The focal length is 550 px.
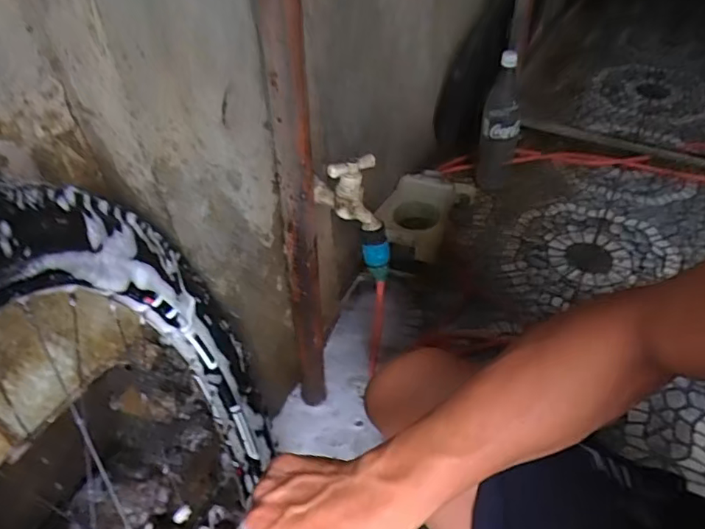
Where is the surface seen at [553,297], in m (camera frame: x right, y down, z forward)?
(0.396, 0.064, 1.085)

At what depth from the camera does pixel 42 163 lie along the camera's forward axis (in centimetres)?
51.2

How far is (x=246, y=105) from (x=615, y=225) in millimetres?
940

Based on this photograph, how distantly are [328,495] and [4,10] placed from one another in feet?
1.47

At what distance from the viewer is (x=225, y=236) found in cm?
65.7

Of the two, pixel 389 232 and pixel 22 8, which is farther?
pixel 389 232

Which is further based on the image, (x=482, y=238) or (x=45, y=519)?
(x=482, y=238)

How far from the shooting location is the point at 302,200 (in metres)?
0.66

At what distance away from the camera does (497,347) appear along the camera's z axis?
39.63 inches

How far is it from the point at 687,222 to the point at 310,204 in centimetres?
95.1

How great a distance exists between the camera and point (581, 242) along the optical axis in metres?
1.20

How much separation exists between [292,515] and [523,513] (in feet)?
0.69

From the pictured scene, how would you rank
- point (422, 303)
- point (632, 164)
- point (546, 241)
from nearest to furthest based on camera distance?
point (422, 303), point (546, 241), point (632, 164)

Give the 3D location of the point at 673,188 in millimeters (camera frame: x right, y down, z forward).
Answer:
(751, -177, 1289)

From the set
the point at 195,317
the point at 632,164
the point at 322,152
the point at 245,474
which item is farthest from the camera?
the point at 632,164

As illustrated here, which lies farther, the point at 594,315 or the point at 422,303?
the point at 422,303

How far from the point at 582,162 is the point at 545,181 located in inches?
4.51

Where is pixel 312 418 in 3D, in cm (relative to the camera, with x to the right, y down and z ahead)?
(-6.7, 25.8, 92.5)

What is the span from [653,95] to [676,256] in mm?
719

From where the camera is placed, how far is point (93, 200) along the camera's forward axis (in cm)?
41.4

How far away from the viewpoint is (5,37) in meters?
0.45

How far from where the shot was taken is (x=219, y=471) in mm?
857

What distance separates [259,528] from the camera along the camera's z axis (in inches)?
13.92
